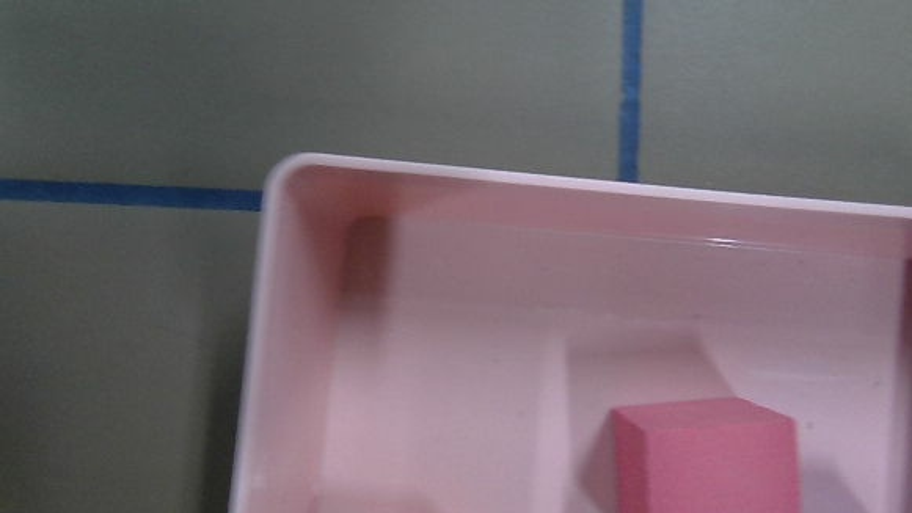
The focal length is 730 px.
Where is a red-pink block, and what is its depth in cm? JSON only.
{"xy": [707, 466], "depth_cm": 28.8}
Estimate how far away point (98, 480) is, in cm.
33.7
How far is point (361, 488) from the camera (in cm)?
33.3
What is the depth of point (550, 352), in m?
0.34
